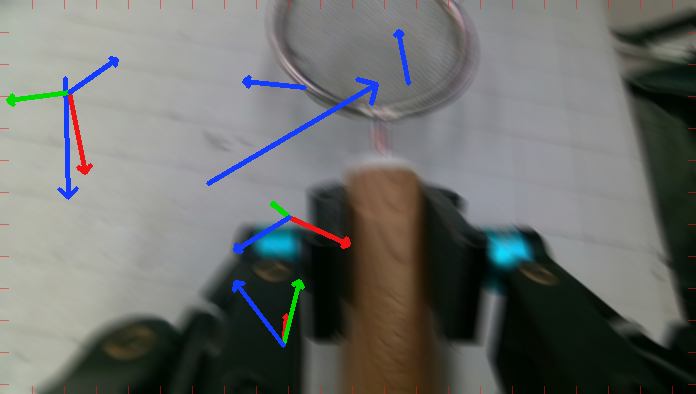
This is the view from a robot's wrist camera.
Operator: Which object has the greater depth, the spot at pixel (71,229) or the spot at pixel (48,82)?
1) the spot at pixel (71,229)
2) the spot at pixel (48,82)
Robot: 2)
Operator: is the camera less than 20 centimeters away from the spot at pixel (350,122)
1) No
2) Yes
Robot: 2)
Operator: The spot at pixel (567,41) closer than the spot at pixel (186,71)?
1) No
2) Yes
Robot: 1)
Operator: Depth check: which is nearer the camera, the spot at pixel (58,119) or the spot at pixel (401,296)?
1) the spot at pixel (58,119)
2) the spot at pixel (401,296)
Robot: 2)
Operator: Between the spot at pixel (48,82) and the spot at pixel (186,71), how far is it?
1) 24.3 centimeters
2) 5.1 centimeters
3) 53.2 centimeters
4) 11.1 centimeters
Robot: 2)
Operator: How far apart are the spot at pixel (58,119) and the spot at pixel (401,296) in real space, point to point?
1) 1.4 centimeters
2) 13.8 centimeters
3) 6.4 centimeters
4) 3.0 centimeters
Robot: 2)
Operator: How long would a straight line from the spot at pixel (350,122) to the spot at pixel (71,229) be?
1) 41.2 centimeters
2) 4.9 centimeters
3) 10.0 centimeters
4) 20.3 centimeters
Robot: 3)
